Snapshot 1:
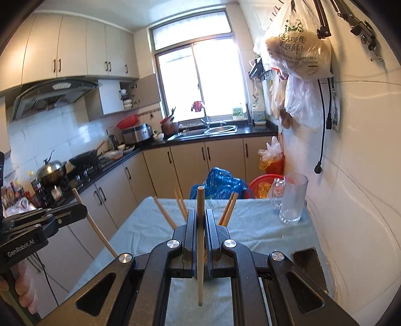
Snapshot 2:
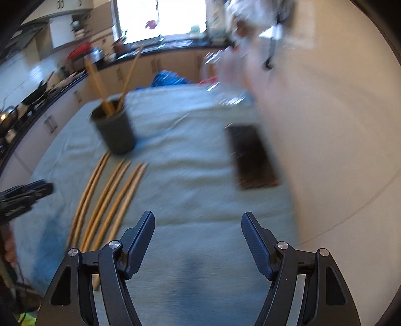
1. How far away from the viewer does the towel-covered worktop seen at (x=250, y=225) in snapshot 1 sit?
46.5 centimeters
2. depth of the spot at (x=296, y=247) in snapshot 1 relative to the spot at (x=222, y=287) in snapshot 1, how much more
4.6 centimeters
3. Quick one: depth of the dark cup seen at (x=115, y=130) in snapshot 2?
25.1 centimeters
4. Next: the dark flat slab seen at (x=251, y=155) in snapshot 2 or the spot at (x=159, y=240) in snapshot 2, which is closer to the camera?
the spot at (x=159, y=240) in snapshot 2
